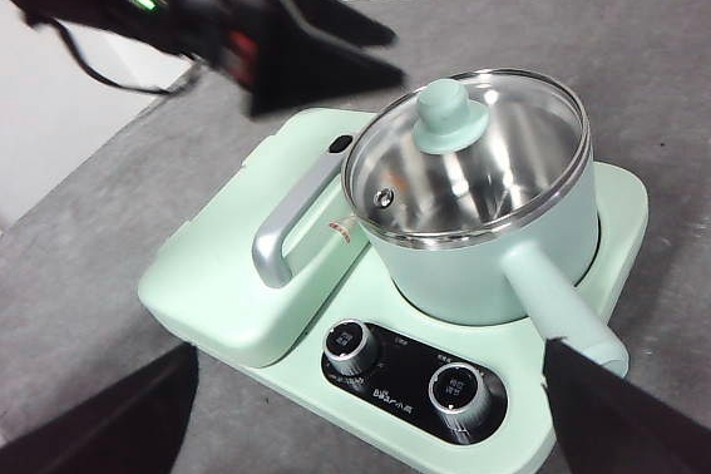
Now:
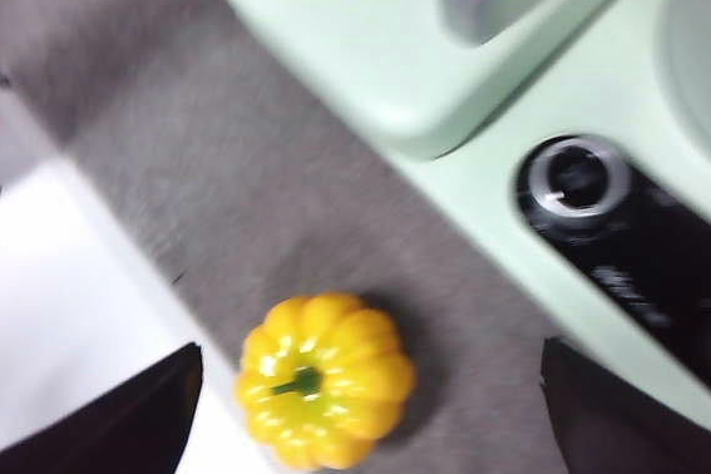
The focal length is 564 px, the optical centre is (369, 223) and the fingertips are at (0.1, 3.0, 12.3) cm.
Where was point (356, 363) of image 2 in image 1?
out of view
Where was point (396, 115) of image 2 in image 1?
[242, 336]
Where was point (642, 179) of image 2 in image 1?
[389, 332]
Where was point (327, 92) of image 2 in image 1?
[203, 336]
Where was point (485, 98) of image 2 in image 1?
[295, 315]
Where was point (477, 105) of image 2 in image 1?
[290, 320]
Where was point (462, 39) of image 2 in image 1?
[273, 285]
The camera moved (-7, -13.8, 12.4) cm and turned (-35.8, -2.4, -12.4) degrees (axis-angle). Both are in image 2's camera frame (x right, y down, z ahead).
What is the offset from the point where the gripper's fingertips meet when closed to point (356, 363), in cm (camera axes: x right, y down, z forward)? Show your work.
In image 1: out of view, so can't triangulate
Depth by eye ≈ 24.9 cm
Right of the camera = (x - centre x) × depth / focal length = (356 - 369) × 24.9 / 564 = -0.6 cm
Down from the camera = (y - centre y) × depth / focal length = (363 - 223) × 24.9 / 564 = 6.2 cm
From the fingertips = (right, down, depth) - fingertips = (-0.6, 6.2, 24.9) - (0.1, 3.0, 12.3) = (-0.7, 3.2, 12.6) cm
Between the fingers? no
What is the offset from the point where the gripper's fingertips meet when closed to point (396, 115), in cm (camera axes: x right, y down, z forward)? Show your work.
In image 1: (242, 336)
Lens distortion: small
Without the rotation = (242, 336) rotated by (35.8, 2.4, 12.4) degrees = (275, -62)
Disparity in y = -62 - 115 = -177 px
Pixels from centre = -62 - 223 = -285 px
Depth = (focal length × move down - pixels from centre × move ahead) / disparity = (564 × (-13.8) - (-285) × 12.4) / (-177) = (-7783.2 - (-3534)) / (-177) = -4249.2 / (-177) = 24.0 cm
Right of the camera = (x - centre x) × depth / focal length = (396 - 369) × 24.0 / 564 = 1.1 cm
Down from the camera = (y - centre y) × depth / focal length = (115 - 223) × 24.0 / 564 = -4.6 cm
From the fingertips = (right, down, depth) - fingertips = (1.1, -4.6, 24.0) - (0.1, 3.0, 12.3) = (1.0, -7.6, 11.7) cm
Between the fingers? no
